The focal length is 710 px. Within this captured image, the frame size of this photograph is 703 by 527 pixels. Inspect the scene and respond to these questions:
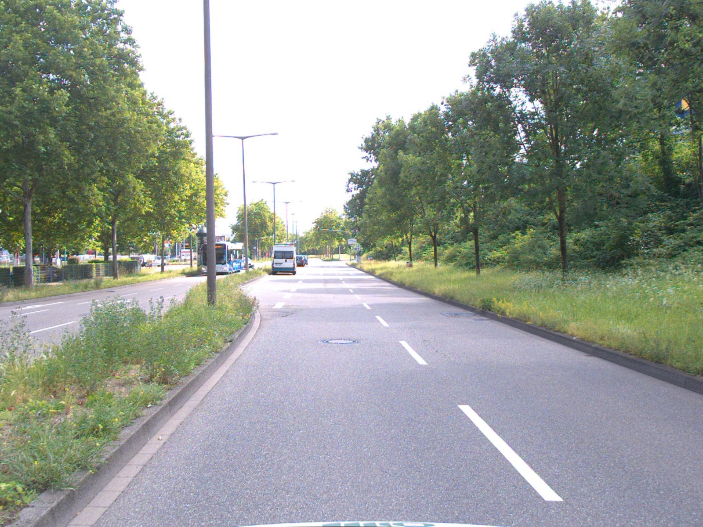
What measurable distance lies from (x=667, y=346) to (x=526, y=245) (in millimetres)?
30080

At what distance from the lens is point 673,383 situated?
9206mm

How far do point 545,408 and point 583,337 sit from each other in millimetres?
5823

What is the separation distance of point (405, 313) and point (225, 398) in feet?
42.7

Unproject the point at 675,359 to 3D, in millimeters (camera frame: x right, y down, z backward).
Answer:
(4450, 1253, -9842)

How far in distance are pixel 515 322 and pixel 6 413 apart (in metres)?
13.2

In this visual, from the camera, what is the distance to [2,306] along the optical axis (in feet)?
89.8

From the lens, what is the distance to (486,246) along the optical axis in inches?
1947

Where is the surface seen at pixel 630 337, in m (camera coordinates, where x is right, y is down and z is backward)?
(4.38, 1.12, -11.21)

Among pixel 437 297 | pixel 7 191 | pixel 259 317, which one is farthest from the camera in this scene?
pixel 7 191

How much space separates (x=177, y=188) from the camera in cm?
5198

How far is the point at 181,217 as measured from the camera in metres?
63.5

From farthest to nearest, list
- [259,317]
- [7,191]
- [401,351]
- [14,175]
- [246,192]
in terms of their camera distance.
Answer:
[246,192], [14,175], [7,191], [259,317], [401,351]

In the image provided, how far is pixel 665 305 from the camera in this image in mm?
16163

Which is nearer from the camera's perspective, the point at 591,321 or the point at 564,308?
the point at 591,321

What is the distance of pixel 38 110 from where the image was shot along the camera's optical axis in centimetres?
3064

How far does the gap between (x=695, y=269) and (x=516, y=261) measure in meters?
17.4

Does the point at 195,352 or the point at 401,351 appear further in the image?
the point at 401,351

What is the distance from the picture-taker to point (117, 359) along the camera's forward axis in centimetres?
782

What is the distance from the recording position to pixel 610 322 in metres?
13.6

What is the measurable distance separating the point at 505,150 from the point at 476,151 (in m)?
1.99

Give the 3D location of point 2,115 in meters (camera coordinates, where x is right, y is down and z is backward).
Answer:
(-17.42, -7.04, -35.15)

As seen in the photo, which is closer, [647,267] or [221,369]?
[221,369]
